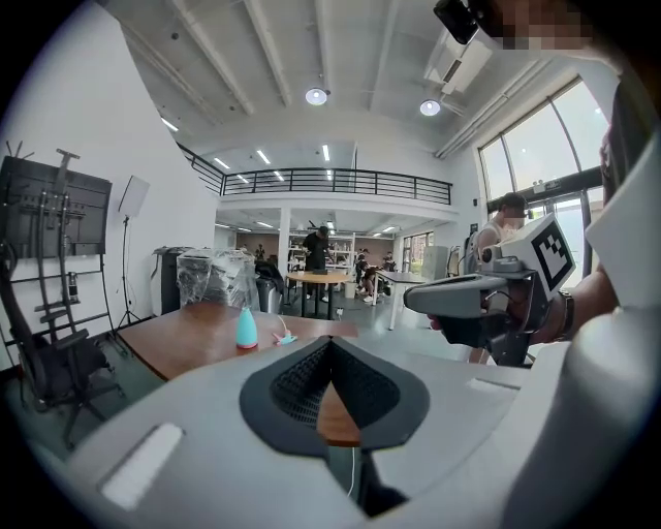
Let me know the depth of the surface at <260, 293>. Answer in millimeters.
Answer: 1883 millimeters
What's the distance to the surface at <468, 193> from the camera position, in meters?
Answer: 3.358 meters
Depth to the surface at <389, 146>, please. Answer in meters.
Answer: 4.253 meters
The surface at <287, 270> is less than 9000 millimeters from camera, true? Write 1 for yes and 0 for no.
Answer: 1
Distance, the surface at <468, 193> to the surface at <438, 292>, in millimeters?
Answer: 5368 millimeters
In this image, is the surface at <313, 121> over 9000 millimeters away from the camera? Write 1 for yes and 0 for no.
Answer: 0
